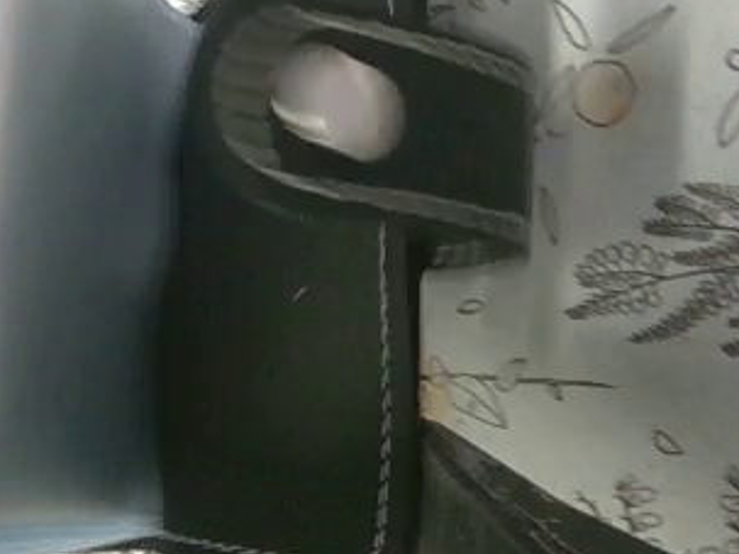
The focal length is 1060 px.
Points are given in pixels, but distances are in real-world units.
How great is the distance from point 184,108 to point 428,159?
2.14 inches

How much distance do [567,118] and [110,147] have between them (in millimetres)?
68

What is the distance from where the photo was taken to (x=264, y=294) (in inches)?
6.23

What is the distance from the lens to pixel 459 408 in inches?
6.74

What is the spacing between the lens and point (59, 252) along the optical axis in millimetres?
151

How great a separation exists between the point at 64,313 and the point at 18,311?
11 millimetres

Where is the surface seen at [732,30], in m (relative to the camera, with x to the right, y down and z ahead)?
(0.044, -0.031, 0.144)

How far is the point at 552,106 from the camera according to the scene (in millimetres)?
161

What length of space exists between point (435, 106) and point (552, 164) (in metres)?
0.028

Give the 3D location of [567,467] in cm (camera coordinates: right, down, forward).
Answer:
(2.8, 2.8, 15.9)

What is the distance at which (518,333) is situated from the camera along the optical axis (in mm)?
165

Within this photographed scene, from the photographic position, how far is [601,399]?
15.6 cm

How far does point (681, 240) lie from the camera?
0.487ft

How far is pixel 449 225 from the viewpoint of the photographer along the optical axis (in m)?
0.141

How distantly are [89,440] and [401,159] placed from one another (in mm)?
65

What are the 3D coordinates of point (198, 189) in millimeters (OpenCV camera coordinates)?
(-28, -14, 171)

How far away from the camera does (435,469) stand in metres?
0.133

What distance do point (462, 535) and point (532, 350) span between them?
0.048m
